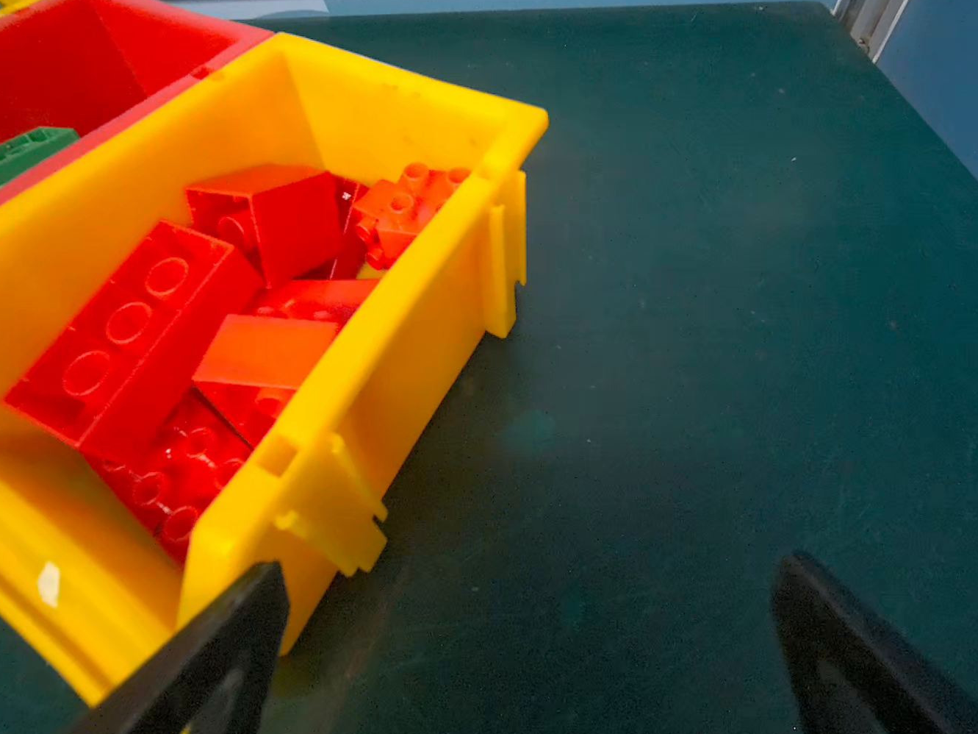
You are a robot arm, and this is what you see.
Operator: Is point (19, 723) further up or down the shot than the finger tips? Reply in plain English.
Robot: In the shot, point (19, 723) appears further down.
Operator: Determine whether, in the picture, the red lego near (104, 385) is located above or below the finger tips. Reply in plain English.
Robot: In the picture, the red lego near (104, 385) is above the finger tips.
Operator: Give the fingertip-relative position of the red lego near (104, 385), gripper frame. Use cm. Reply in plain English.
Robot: My fingers reach the red lego near (104, 385) once I move 11.1 cm to the left, 0.8 cm up and 5.4 cm forward.
